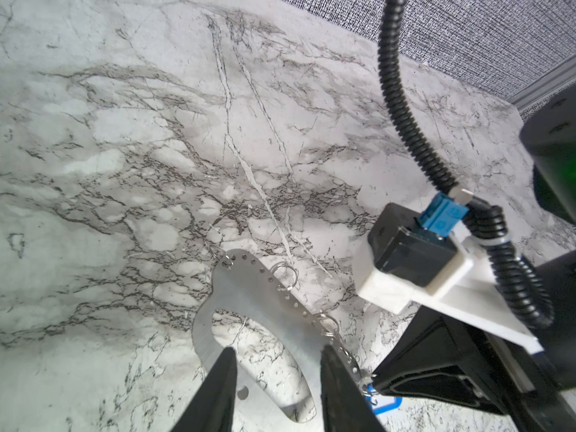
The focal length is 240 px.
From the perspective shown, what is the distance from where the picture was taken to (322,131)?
0.30m

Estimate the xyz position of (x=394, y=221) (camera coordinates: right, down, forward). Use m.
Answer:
(0.053, 0.003, 0.125)

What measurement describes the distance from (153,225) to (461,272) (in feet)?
0.66

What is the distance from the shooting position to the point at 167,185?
19.9 centimetres

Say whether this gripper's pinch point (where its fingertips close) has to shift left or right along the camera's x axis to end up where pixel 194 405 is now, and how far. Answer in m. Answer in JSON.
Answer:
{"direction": "left", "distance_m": 0.020}

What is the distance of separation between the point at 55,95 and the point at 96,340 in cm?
17.8

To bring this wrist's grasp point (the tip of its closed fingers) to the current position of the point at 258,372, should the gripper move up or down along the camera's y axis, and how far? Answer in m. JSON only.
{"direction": "down", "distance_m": 0.060}

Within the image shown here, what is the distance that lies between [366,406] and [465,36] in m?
0.67

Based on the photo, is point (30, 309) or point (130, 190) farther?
point (130, 190)

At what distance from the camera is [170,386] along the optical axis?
0.16m

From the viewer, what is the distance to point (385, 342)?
244 mm

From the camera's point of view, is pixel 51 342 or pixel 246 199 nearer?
pixel 51 342

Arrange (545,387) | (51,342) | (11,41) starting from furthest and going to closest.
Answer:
1. (11,41)
2. (51,342)
3. (545,387)

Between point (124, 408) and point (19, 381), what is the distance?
0.190 ft

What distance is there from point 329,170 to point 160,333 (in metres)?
0.23

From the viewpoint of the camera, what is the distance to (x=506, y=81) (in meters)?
0.62

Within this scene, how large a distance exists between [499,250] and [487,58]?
25.61 inches

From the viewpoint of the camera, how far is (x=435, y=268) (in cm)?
12.2

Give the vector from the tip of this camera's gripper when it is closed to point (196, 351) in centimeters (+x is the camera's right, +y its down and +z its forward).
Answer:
(-6.2, 3.9, 7.7)

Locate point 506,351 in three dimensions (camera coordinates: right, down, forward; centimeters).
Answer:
(11.6, 6.8, 13.2)

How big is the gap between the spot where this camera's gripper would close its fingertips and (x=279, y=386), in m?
0.12

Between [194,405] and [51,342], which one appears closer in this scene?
[194,405]

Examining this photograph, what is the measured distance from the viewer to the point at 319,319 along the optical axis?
0.22m

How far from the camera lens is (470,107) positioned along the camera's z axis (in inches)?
20.71

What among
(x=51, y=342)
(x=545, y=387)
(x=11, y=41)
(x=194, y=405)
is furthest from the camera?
(x=11, y=41)

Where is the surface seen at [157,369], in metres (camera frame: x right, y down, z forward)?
(-0.089, 0.097, 0.156)

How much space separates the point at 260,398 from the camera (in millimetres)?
178
